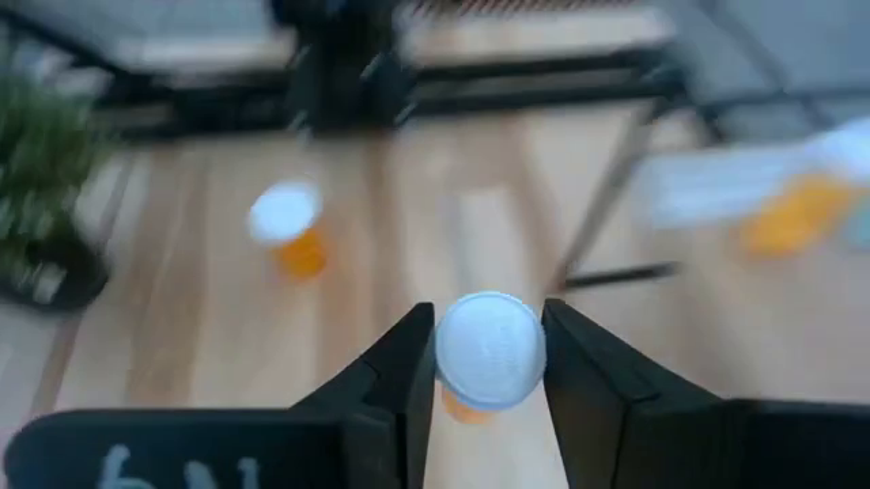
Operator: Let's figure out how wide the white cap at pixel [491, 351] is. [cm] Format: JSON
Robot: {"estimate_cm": 2.3}
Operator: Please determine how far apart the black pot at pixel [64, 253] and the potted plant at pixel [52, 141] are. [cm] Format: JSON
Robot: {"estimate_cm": 9.5}
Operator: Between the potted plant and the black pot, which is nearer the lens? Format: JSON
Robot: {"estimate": "potted plant"}
